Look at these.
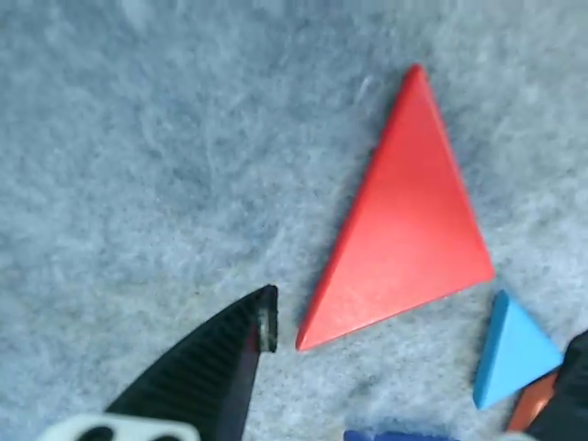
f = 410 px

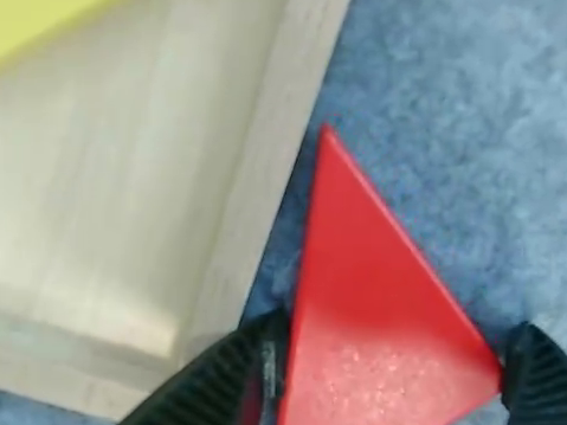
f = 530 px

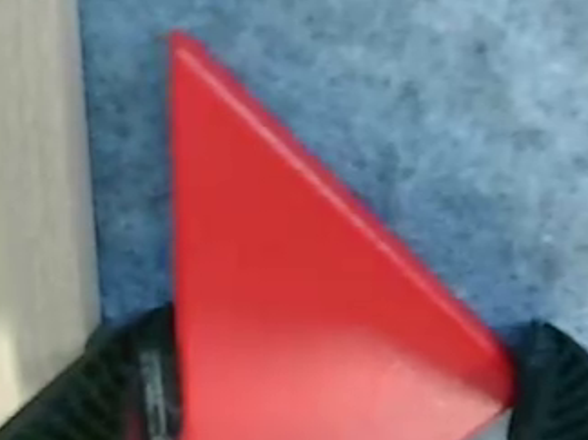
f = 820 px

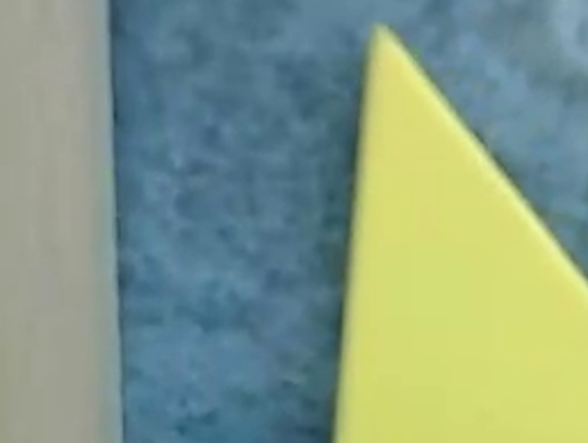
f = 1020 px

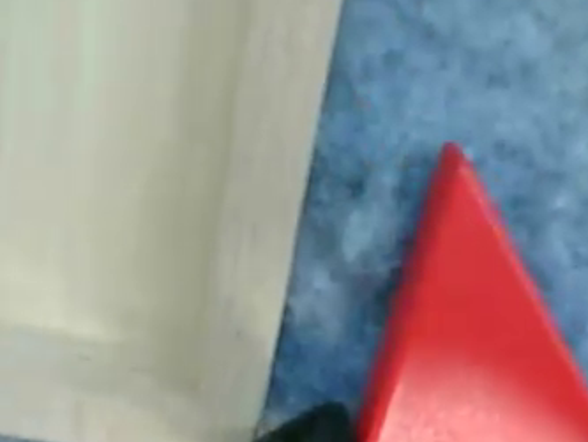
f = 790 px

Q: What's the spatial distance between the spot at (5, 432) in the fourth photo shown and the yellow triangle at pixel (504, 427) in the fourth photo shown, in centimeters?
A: 5.5
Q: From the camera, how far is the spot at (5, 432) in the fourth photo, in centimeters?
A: 11.6
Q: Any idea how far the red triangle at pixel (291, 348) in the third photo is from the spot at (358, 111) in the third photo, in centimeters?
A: 3.3
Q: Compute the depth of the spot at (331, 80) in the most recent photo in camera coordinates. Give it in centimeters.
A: 10.1
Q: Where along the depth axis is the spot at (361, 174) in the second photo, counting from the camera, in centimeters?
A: 10.1
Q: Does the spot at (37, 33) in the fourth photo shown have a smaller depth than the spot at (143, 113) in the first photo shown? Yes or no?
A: Yes.
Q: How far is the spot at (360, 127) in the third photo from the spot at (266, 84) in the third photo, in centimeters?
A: 1.3
